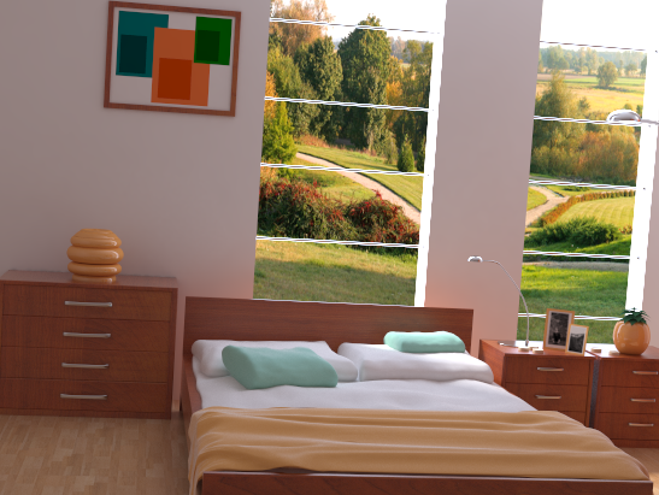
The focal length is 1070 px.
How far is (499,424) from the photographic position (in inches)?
152

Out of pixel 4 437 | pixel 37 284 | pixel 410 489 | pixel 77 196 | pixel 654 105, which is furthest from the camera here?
pixel 654 105

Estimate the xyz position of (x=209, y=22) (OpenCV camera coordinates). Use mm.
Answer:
(-594, -1109, 5238)

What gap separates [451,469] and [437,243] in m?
2.29

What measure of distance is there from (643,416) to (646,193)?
4.31 feet

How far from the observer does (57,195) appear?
5193mm

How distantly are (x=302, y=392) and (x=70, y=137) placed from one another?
6.06ft

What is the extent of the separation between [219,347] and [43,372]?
0.86 m

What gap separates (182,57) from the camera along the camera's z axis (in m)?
5.23

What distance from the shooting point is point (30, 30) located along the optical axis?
16.7 feet

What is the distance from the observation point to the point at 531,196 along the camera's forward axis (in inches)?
299

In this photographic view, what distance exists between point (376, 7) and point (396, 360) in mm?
3492

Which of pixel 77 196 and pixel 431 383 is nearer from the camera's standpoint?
pixel 431 383

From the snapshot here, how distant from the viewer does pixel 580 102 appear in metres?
7.52

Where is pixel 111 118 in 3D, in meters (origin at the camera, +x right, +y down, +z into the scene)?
(-1.07, -0.63, 5.21)

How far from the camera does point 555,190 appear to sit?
7.58 m

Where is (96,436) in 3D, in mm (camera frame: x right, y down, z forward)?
(-1004, 817, 4591)

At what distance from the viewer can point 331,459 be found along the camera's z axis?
3343 millimetres

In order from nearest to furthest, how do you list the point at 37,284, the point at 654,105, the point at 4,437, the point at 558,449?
the point at 558,449 < the point at 4,437 < the point at 37,284 < the point at 654,105

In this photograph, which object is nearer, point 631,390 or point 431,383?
point 431,383

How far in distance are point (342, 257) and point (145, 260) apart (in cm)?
251

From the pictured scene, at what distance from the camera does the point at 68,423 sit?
478cm

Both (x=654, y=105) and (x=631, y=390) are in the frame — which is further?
(x=654, y=105)
